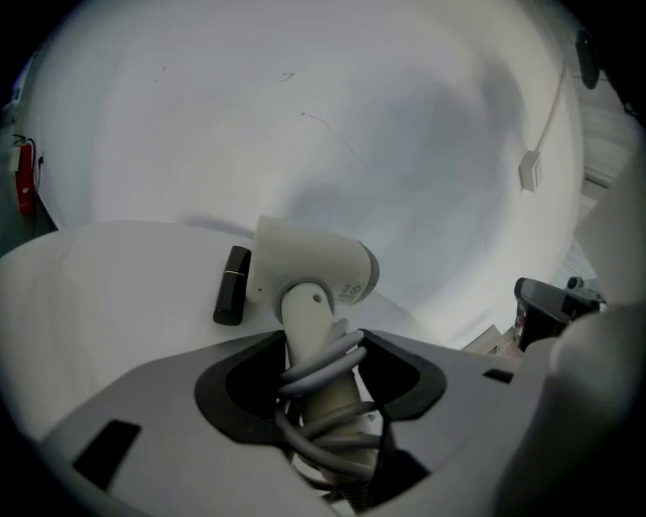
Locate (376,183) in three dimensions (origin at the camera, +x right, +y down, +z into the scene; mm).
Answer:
(85, -121, 224)

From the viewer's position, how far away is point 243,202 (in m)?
0.221

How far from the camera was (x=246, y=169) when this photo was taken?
197mm

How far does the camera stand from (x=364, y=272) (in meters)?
0.118

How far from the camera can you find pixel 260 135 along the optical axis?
17.5cm

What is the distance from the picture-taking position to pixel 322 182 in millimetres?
218

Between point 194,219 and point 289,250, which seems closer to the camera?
point 289,250

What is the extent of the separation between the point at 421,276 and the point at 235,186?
42.9cm

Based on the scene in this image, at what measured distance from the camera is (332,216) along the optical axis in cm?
24.7

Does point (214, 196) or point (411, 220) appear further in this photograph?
point (411, 220)

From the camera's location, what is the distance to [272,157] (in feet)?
0.636

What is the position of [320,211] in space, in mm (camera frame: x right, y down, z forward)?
(-4, -76, 241)

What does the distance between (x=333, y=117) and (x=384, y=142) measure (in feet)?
0.277

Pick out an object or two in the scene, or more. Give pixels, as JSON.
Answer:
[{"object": "table", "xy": [100, 292]}]

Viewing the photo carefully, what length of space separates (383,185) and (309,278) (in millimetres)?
210

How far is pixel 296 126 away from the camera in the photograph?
17.4cm

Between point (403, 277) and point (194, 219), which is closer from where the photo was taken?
point (194, 219)

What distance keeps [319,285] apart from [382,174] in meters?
0.212
